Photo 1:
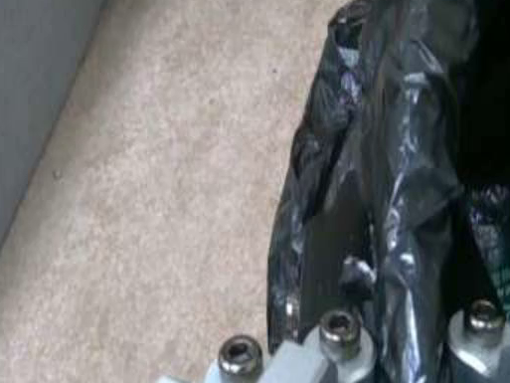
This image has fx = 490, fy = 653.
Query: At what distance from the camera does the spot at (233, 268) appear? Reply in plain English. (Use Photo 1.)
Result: The z-distance from the camera to the spot at (233, 268) is 0.525 m.
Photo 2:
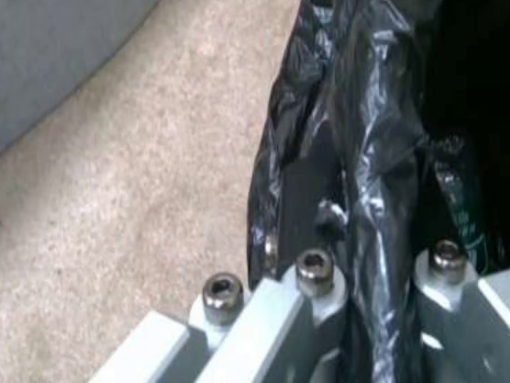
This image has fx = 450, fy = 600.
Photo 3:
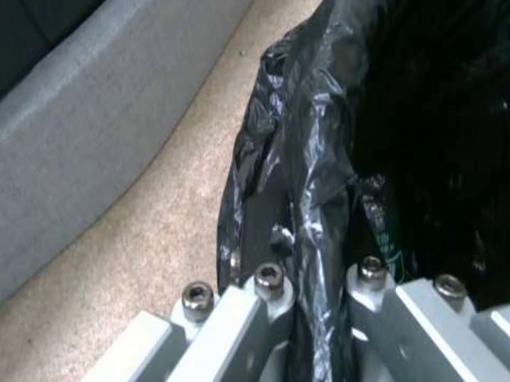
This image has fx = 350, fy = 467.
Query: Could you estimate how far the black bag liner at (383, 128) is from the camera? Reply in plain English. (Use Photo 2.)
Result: The distance between the lens and the black bag liner at (383, 128) is 0.103 m.
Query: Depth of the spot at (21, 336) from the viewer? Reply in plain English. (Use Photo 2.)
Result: The range from the camera to the spot at (21, 336) is 0.459 m.
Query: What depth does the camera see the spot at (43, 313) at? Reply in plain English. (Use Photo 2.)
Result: The estimated depth of the spot at (43, 313) from the camera is 0.463 m.
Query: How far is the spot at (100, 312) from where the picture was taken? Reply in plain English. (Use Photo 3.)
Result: From the lens, the spot at (100, 312) is about 0.456 m away.
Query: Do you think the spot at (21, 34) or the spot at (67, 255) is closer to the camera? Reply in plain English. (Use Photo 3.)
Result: In the depth comparison of the spot at (21, 34) and the spot at (67, 255), the closer one is the spot at (21, 34).
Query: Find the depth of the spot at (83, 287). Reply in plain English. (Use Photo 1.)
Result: Looking through the camera, the spot at (83, 287) is about 0.575 m away.
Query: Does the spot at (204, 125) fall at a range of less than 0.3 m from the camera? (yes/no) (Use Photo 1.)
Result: No.
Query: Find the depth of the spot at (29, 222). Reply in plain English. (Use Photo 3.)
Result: The spot at (29, 222) appears at a camera distance of 0.444 m.
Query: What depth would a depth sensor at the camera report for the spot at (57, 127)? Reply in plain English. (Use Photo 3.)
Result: The depth of the spot at (57, 127) is 0.407 m.
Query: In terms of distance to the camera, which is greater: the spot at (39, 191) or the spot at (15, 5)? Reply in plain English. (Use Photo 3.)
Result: Of the spot at (39, 191) and the spot at (15, 5), the one sitting further away is the spot at (39, 191).
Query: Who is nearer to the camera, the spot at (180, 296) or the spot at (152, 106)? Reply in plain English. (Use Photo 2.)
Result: The spot at (180, 296) and the spot at (152, 106) differ in depth, and the closer of them is the spot at (180, 296).
